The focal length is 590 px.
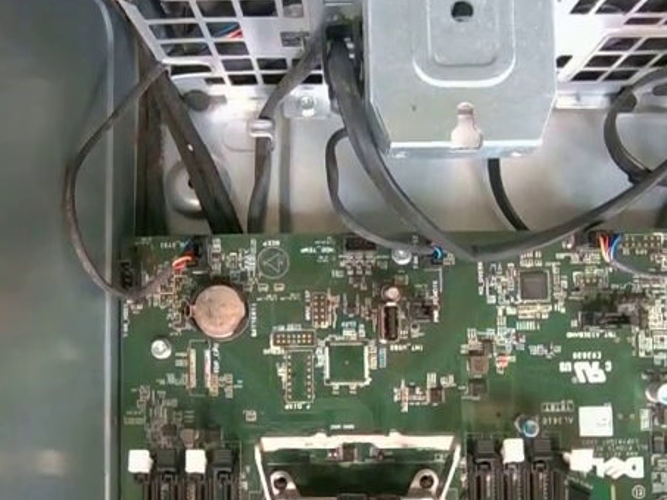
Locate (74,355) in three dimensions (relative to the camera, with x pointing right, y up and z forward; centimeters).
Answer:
(-8.7, -3.6, 19.4)

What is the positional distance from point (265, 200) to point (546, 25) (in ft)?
0.43

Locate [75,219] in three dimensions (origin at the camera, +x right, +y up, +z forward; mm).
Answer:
(-85, 10, 192)

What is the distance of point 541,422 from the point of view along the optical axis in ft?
0.72

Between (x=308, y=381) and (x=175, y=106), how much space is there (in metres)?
0.12

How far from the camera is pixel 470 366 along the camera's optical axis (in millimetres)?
223

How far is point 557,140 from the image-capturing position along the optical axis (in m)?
0.25

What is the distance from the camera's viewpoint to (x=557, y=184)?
246 millimetres

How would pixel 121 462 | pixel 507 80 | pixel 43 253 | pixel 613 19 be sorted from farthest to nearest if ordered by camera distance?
pixel 121 462 → pixel 613 19 → pixel 43 253 → pixel 507 80

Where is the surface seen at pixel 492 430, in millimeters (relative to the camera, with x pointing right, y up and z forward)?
(61, -70, 221)

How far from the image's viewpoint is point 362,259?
0.23 meters

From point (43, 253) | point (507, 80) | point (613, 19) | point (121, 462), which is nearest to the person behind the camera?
point (507, 80)

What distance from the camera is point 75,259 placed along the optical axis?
197mm

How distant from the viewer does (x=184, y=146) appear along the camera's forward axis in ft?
0.80

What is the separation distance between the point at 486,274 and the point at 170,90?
14.6 centimetres

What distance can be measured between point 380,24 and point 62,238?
11.9 centimetres

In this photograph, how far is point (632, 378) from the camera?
223 millimetres

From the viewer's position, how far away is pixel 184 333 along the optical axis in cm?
22.6

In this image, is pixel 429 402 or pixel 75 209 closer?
pixel 75 209

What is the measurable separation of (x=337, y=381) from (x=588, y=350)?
98 millimetres

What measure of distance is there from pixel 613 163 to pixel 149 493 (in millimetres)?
230

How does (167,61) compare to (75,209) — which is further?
(167,61)

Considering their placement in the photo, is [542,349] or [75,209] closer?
[75,209]
